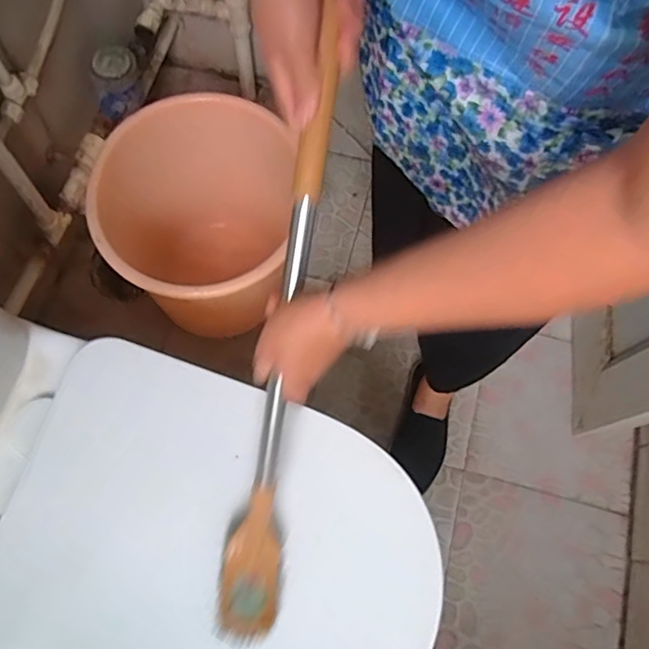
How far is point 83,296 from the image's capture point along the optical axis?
1095 mm

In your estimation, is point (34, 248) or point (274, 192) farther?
point (274, 192)

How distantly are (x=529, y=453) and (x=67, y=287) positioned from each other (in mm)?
928

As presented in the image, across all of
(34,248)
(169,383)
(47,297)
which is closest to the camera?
(169,383)

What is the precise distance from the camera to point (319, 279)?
44.03 inches

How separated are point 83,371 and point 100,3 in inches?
30.30

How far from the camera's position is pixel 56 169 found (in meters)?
0.98

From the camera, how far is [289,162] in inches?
44.55

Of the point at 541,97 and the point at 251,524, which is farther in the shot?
the point at 251,524

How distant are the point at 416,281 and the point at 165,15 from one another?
1.01 meters

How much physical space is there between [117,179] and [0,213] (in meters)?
0.23

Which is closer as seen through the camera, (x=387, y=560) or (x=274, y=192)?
(x=387, y=560)

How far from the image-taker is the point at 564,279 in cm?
31.2

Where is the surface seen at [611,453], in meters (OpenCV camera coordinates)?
(0.516, 0.236, 1.042)

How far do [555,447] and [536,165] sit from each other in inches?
28.03

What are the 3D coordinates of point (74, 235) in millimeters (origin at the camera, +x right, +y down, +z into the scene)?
(-497, -175, 1100)

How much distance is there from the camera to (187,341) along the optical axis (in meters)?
1.04

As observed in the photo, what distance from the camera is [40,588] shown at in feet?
1.71

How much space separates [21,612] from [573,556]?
2.794ft

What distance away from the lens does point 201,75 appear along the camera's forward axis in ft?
4.24

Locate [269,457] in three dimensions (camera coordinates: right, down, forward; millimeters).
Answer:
(-51, 122, 504)

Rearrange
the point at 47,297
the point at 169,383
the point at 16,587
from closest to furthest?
the point at 16,587
the point at 169,383
the point at 47,297

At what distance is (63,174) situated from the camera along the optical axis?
1.00 m
